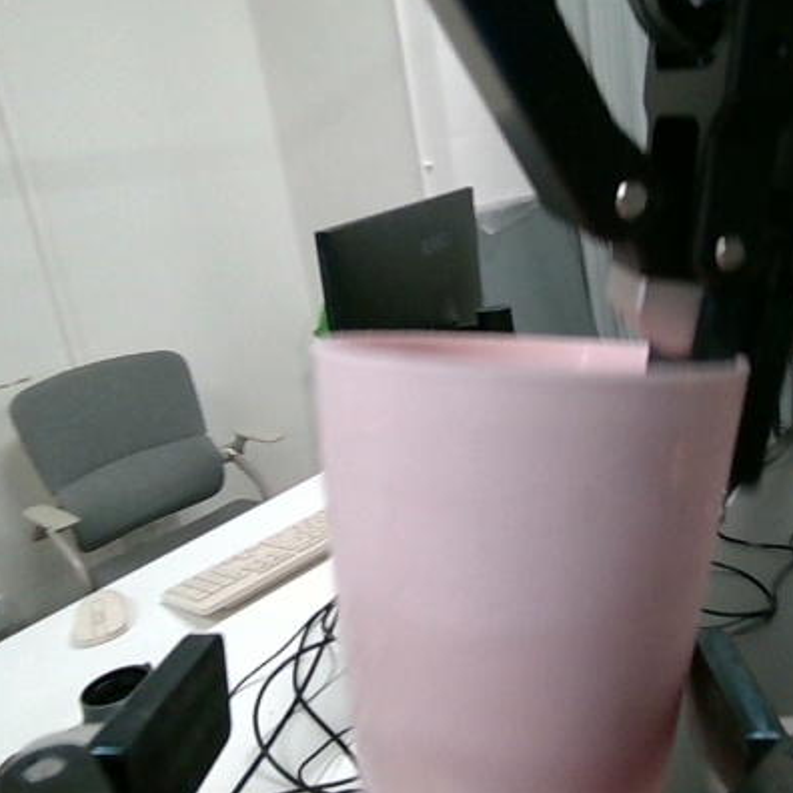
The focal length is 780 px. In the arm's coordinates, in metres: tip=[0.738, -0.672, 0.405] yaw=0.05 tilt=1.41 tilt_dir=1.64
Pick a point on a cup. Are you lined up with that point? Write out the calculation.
Cup: at (521, 559)
Going straight down, the gripper lands at: (458, 680)
Error right in the image ≈ 0.020 m
Error up in the image ≈ -0.047 m (measured parallel to the ground, though from here the point appears above the landing spot)
Image right, in the arm's axes = (cos(yaw), sin(yaw)) = (cos(0.05), sin(0.05)) = (0.999, 0.050)
Image up, in the arm's axes = (-sin(yaw), cos(yaw)) = (-0.050, 0.999)
Move = error right × image right + error up × image up = 0.020 × (0.999, 0.050) + (-0.047) × (-0.050, 0.999) = (0.022, -0.046) m
Target = tip + move = (0.738, -0.672) + (0.022, -0.046) = (0.760, -0.718) m
Length of the move = √(0.022² + (-0.046)²) = 0.051 m
Lined up (within 0.02 m)? 0.051 ≥ 0.02, so no
